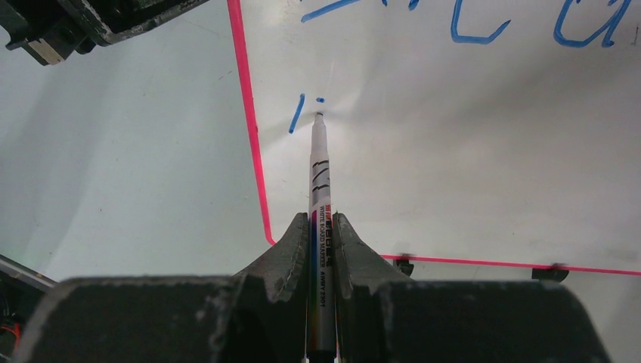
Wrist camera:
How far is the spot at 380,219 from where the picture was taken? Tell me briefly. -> 0.271 meters from the camera.
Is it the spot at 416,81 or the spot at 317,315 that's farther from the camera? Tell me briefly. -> The spot at 416,81 is farther.
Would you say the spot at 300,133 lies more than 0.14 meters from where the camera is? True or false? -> true
